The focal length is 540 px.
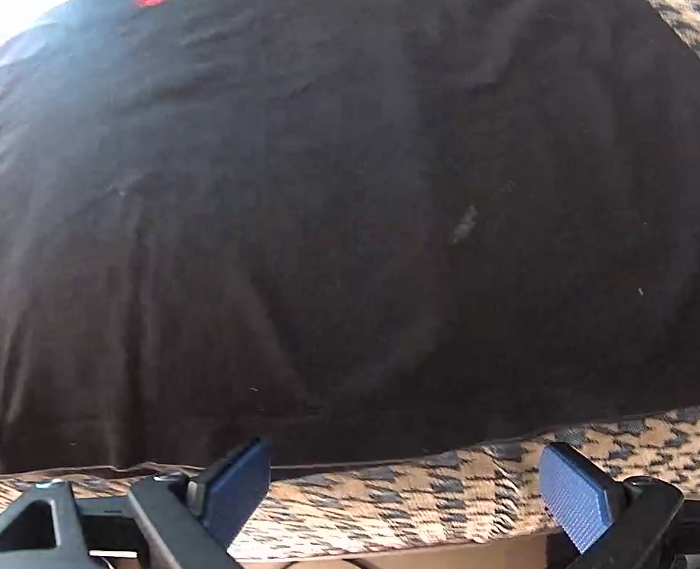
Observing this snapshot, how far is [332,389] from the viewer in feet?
0.542

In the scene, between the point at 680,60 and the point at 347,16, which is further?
the point at 347,16

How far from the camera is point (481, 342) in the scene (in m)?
0.155

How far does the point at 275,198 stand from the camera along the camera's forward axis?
195 millimetres

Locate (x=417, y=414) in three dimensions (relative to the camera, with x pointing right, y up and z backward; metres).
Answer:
(0.020, -0.039, -0.160)

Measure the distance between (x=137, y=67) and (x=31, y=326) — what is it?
0.569 ft

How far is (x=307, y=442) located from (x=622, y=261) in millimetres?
114

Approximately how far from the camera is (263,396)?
0.170 meters

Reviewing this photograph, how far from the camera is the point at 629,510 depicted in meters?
0.072

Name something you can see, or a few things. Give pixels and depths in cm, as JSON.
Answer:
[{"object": "T-shirt", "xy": [363, 197], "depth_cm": 18.5}]

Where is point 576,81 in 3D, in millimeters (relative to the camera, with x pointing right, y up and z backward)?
(89, 84, -194)

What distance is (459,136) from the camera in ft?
0.625

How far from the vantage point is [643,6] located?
0.715 feet

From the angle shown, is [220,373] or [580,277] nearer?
[580,277]

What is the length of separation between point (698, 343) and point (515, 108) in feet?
0.357

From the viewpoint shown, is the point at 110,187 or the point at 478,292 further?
the point at 110,187

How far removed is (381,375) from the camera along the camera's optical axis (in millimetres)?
162

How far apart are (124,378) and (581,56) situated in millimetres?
222
